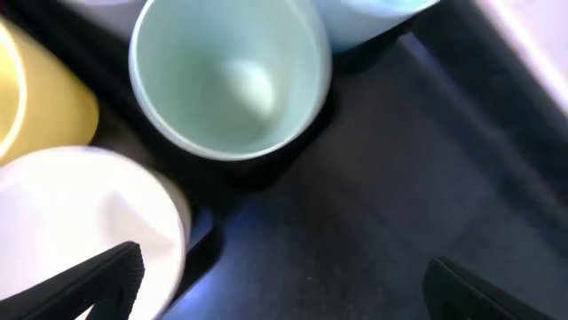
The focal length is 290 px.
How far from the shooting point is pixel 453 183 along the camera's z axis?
0.758 ft

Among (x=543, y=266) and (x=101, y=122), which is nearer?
(x=101, y=122)

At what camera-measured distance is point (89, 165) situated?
0.344 ft

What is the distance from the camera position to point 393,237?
22.5 centimetres

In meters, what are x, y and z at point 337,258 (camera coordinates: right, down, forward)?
(0.041, 0.071, 0.218)

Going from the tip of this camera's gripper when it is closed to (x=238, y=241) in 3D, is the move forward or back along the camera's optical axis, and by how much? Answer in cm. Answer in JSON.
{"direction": "forward", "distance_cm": 10.5}

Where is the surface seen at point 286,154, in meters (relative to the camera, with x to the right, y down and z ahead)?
(0.003, -0.006, 0.207)

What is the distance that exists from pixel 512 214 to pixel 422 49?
15.8cm

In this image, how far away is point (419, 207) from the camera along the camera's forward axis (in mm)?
228

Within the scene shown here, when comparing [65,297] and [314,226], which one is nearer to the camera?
[65,297]

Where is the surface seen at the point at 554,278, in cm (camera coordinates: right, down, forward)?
(23.7, 10.1, 25.2)

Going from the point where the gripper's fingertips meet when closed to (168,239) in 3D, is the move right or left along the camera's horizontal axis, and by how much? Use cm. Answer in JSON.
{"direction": "left", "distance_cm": 4.4}

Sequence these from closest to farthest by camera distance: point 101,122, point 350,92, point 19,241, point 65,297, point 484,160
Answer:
point 65,297
point 19,241
point 101,122
point 350,92
point 484,160

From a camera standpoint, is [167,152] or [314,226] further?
[314,226]

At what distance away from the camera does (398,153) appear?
22.2 cm

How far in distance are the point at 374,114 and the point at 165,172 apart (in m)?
0.154

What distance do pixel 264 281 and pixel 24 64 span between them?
0.585 ft

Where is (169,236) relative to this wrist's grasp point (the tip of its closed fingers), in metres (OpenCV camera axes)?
(-0.043, -0.007, 0.012)

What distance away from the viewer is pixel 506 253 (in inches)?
9.58

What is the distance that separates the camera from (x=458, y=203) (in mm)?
233

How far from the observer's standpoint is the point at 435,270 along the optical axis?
0.092 m

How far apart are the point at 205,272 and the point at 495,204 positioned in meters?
0.236

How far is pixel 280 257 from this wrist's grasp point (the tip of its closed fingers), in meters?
0.117

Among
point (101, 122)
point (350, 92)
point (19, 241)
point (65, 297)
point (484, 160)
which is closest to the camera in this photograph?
point (65, 297)

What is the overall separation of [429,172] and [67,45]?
265mm

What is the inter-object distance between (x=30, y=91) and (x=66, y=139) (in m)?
0.043

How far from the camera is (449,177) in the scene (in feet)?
0.755
